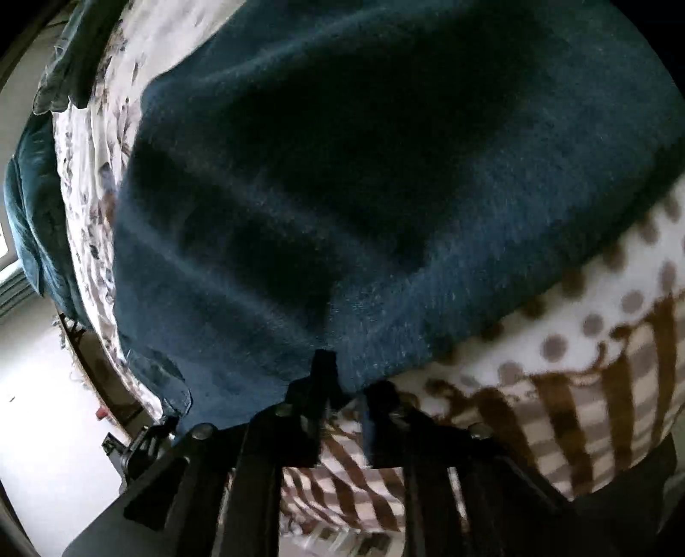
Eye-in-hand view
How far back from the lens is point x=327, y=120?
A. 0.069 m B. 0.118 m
A
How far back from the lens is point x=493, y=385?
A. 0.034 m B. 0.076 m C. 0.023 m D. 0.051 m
B
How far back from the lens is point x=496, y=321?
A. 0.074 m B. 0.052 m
A
